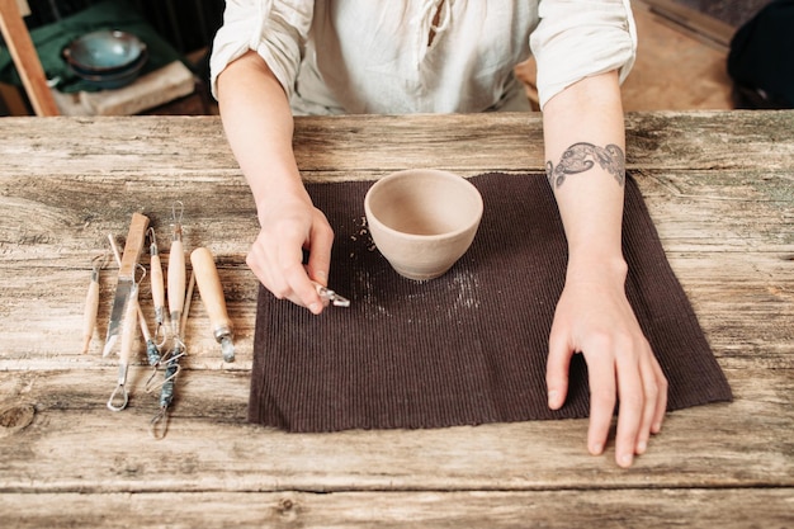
Can you tell how far the tool with wooden handle at (126,278) is from the camera (m)? No need to be exact.
0.88 metres
If I'm looking through this camera, how far away is the clay bowl at (423,220) (m)? No need to be exact.
0.92 metres
If I drew a straight line from the surface at (743,201) to the clay bowl at (423,220), how long would it be (m)? No need to be exact.
0.37 metres
Which is the far one, the surface at (743,201) or the surface at (481,440)?
The surface at (743,201)
Which one is farther, camera-wise: the surface at (312,378) or the surface at (599,206)?
The surface at (599,206)
How far away from the viewer does the brown ribbed cloth sit (m)? No need to be exact.
0.85 metres
